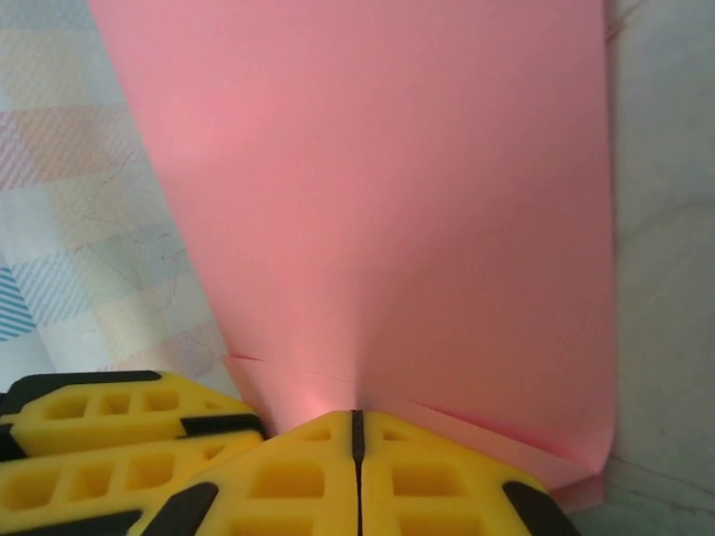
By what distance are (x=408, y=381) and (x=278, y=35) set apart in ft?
0.207

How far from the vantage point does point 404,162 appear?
0.207 feet

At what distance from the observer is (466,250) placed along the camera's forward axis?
0.061 meters

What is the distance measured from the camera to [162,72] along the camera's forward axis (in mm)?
101

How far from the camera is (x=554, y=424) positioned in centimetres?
6.1

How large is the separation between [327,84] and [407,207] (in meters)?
0.023

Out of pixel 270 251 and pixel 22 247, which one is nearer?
pixel 270 251

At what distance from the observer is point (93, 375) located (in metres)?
0.134

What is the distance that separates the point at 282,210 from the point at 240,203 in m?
0.015

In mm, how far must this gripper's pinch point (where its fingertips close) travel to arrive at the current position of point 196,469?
42

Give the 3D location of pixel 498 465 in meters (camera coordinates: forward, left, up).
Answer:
(0.066, -0.022, -0.030)

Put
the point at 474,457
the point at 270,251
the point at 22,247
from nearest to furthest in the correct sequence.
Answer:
the point at 474,457, the point at 270,251, the point at 22,247

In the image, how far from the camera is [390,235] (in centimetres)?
7.0

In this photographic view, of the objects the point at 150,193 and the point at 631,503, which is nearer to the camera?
the point at 631,503

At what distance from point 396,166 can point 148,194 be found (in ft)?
0.324

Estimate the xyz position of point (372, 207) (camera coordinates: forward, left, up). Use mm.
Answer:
(71, -3, 10)

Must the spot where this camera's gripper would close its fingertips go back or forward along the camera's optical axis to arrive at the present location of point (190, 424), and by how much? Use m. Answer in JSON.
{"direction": "forward", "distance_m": 0.026}

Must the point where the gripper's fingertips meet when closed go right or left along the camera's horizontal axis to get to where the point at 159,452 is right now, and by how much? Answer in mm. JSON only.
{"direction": "left", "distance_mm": 49}

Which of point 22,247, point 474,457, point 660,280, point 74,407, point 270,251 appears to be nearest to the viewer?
point 660,280

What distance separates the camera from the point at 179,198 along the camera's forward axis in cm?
11.9

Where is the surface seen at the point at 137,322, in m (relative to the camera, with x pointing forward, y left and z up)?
(0.192, 0.094, -0.023)

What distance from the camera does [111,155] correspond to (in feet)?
0.473

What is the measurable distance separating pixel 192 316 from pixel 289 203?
7.7cm

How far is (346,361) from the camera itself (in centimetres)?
9.0

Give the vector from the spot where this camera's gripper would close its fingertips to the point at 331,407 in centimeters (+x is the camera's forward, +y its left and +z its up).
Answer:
(0.8, 0.6, 0.3)

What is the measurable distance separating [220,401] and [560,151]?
4.52 inches

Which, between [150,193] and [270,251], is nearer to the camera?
[270,251]
